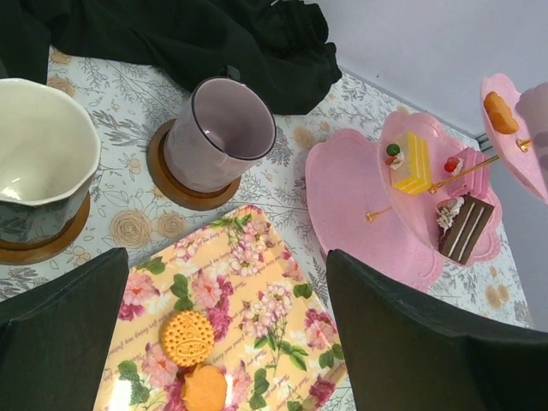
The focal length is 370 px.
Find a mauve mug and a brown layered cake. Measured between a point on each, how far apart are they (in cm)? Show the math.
Mauve mug: pixel (222, 134), depth ≈ 40.1 cm
Brown layered cake: pixel (464, 211), depth ≈ 39.0 cm
Difference in the image plane ≈ 27.2 cm
Depth difference = 40.1 - 39.0 = 1.1 cm
Total distance = √(difference in the image plane² + depth difference²) = √(27.2² + 1.1²) = 27.2 cm
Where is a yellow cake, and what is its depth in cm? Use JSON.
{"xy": [411, 180], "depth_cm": 39.4}
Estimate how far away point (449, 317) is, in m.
0.080
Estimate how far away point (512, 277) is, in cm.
67.0
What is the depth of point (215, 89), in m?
0.351
